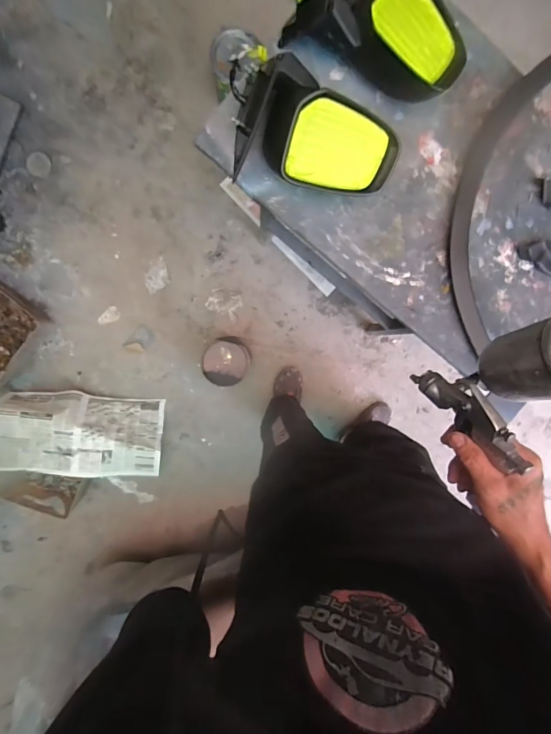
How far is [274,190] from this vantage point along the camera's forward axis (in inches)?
27.52

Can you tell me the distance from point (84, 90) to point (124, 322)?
0.766m

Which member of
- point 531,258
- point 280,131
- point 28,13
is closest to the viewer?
point 280,131

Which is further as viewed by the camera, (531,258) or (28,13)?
(28,13)

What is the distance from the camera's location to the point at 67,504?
131.1cm

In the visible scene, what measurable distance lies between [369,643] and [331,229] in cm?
68.3

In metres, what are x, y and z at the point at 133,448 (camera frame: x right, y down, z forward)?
(-0.493, 0.283, 1.210)

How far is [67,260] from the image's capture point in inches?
48.69

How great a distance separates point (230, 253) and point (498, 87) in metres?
0.856

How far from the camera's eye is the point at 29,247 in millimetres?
1210

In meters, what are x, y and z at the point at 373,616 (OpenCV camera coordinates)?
(0.061, 0.155, 0.216)

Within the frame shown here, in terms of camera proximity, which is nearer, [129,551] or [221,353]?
[221,353]

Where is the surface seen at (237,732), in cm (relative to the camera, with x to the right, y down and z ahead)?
(-1.9, 18.4, 17.5)

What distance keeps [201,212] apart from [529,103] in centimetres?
96.0

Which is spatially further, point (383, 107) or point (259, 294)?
point (259, 294)

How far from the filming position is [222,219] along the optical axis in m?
1.275

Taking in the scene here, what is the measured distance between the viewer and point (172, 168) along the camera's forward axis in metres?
1.219

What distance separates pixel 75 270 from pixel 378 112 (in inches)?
42.65

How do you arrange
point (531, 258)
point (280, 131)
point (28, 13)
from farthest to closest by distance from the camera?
1. point (28, 13)
2. point (531, 258)
3. point (280, 131)

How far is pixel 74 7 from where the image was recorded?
1129 mm

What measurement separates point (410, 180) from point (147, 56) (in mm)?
1060

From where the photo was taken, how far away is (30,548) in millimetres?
1337

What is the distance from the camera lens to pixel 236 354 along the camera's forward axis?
1.147 m
